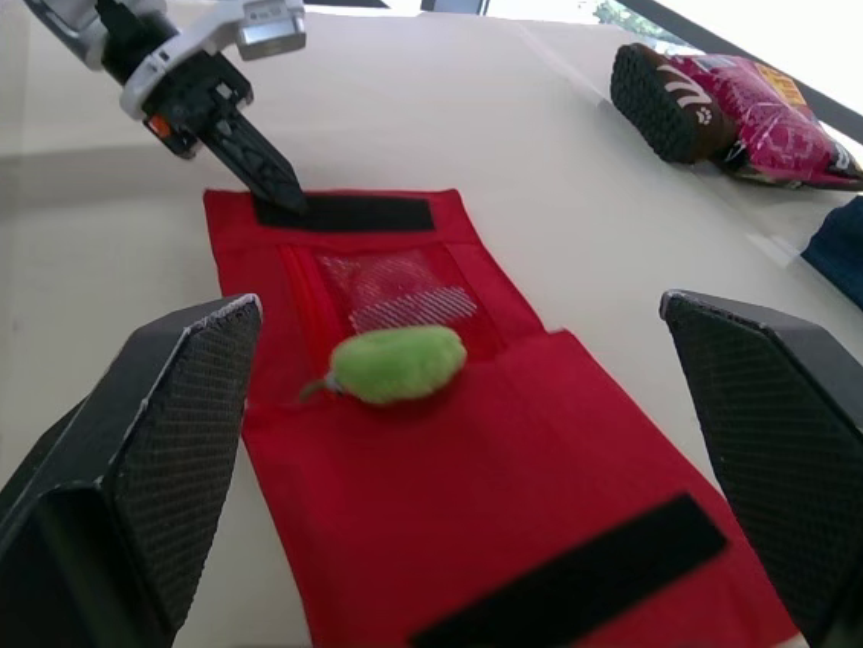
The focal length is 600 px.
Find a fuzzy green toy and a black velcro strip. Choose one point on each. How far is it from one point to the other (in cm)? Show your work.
Fuzzy green toy: at (385, 366), depth ≈ 28.1 cm
Black velcro strip: at (333, 213), depth ≈ 40.0 cm
Offset across the image ≈ 9.3 cm
Depth offset = 40.0 − 28.1 = 11.9 cm
Total distance = √(offset across the image² + depth offset²) = √(9.3² + 11.9²) = 15.1 cm
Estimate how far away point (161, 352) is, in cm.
7.1
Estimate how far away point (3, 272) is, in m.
0.323
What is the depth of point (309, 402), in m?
0.286
